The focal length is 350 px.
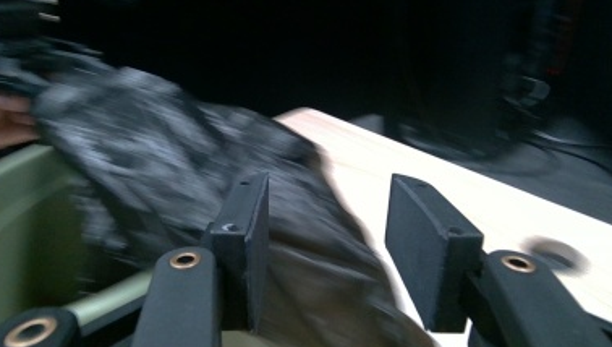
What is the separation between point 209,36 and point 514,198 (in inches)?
43.60

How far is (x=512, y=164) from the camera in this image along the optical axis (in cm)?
167.3

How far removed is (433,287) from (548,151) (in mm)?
2013

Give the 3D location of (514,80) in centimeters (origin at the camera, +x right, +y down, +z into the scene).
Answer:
(96.3, -43.2, 165.7)

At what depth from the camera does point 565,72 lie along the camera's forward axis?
1755 millimetres

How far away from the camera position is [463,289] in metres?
0.071

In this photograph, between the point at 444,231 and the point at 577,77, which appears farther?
the point at 577,77

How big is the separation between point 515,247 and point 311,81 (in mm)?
1246

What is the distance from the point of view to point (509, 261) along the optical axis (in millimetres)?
66

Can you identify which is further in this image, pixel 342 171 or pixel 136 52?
pixel 136 52

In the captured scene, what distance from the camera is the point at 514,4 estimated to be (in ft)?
4.301

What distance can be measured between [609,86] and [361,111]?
1030 mm

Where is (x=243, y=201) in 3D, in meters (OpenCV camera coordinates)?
(-0.015, 0.007, 0.082)

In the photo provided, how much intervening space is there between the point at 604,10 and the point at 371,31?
964 mm

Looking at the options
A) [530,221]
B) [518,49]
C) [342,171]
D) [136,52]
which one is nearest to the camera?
[530,221]

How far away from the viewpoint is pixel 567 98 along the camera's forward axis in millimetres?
1786

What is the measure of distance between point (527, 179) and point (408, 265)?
1.755m

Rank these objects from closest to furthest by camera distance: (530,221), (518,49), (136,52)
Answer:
(530,221)
(136,52)
(518,49)

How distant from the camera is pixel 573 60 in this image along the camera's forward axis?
173.6cm

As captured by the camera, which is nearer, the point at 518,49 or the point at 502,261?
the point at 502,261

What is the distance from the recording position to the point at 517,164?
5.472 feet

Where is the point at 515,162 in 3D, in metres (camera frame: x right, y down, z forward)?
(0.983, -0.049, 1.678)

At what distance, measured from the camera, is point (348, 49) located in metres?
1.549
